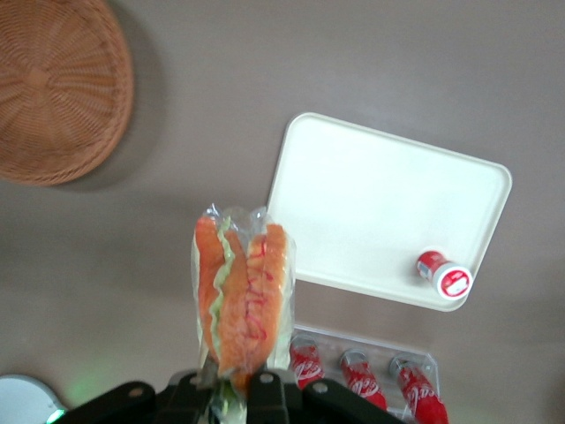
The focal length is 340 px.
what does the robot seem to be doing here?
picking up and moving packaged food
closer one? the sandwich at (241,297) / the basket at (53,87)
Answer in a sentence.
Between the sandwich at (241,297) and the basket at (53,87), the one closer to the camera is the sandwich.
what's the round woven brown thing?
it looks like a wicker basket.
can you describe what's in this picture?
a black gripper is holding a plastic-wrapped sandwich above a plain grey surface. there's a pale rectangular tray with a small red and white item on it, and a round woven basket in the corner. a clear container holding red bottles sits near the bottom, and part of a round white object shows at the lower left.
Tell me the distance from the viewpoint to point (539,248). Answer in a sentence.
The camera sees point (539,248) at a depth of 23.3 inches.
